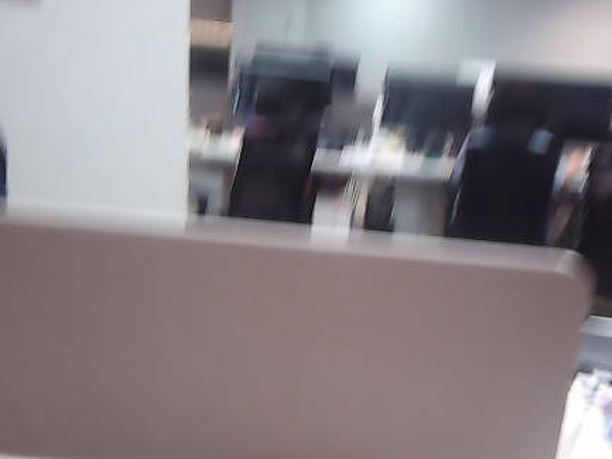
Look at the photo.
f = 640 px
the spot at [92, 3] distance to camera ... 2.15 meters.
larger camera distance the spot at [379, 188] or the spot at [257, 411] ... The spot at [379, 188].
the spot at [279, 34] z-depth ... 4.65 meters.
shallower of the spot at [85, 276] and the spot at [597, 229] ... The spot at [85, 276].
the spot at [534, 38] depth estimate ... 4.41 meters.
